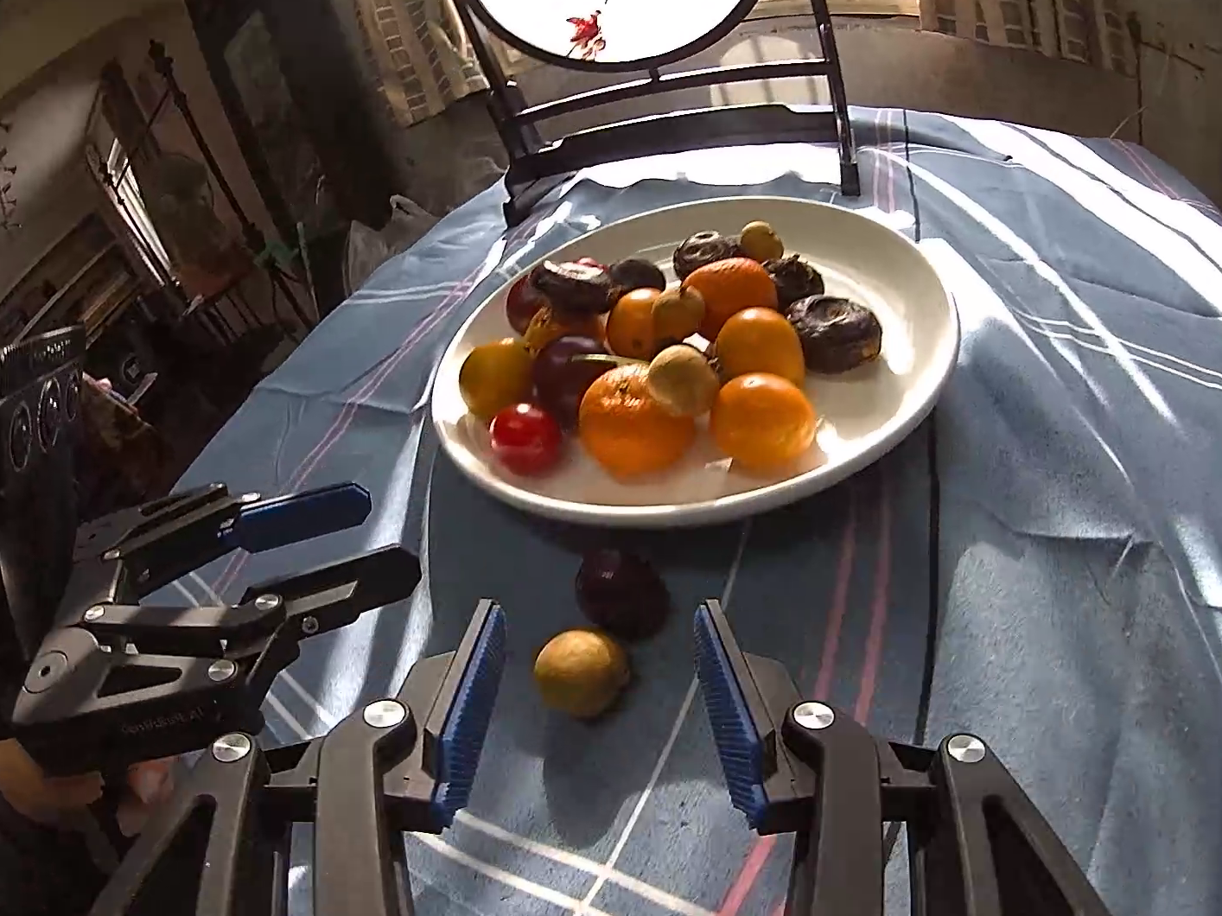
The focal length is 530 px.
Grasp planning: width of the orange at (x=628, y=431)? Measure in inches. about 1.7 inches
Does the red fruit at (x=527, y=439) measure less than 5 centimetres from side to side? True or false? true
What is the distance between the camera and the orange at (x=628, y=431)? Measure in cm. about 19.6 centimetres
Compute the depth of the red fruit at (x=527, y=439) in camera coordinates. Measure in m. about 0.215 metres
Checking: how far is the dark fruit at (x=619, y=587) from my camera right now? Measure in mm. about 168 millimetres
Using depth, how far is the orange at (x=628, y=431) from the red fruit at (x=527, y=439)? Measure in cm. about 4.4 centimetres
